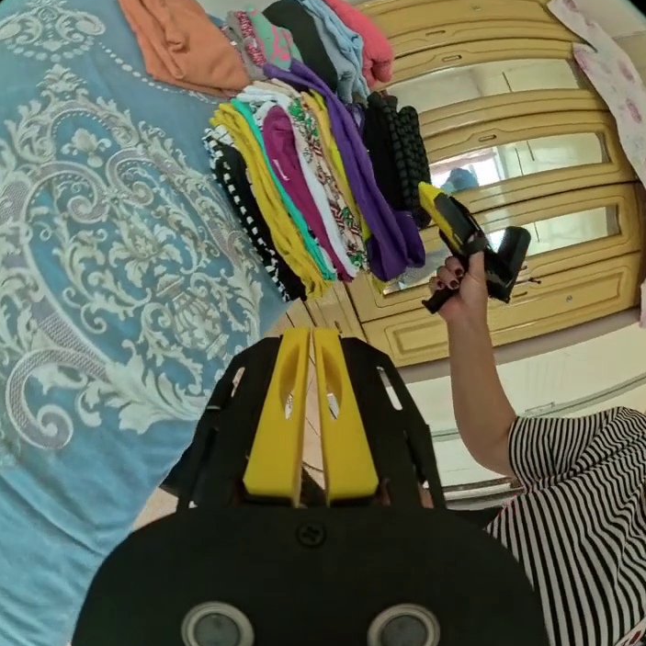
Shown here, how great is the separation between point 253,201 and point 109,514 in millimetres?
603

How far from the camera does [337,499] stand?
0.059m

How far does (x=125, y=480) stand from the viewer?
0.652 feet

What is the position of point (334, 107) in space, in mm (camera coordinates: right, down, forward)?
(29, -458, 440)

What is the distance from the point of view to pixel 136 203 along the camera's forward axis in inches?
12.04

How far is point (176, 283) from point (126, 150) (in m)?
0.252

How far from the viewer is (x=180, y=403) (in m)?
0.297

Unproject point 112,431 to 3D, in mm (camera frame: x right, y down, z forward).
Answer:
(-231, 116, 209)

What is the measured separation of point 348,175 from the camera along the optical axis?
50.1cm

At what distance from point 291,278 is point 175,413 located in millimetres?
397

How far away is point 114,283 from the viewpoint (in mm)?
261

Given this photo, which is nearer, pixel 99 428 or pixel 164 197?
pixel 99 428

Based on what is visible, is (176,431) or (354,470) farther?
(176,431)

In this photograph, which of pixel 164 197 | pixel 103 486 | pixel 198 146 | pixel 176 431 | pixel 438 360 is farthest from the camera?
pixel 438 360

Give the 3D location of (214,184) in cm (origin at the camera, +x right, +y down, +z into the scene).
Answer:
(-23.1, -30.5, 48.8)

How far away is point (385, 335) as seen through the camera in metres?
2.001

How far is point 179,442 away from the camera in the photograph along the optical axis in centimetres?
27.6

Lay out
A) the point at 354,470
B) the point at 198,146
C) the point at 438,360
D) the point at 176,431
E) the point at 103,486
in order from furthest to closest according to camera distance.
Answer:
1. the point at 438,360
2. the point at 198,146
3. the point at 176,431
4. the point at 103,486
5. the point at 354,470

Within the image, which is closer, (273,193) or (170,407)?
(170,407)

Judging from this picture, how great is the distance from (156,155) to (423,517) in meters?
0.562

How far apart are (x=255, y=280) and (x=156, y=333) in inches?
10.53

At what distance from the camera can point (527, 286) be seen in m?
1.482

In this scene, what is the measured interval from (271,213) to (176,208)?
20.7 centimetres
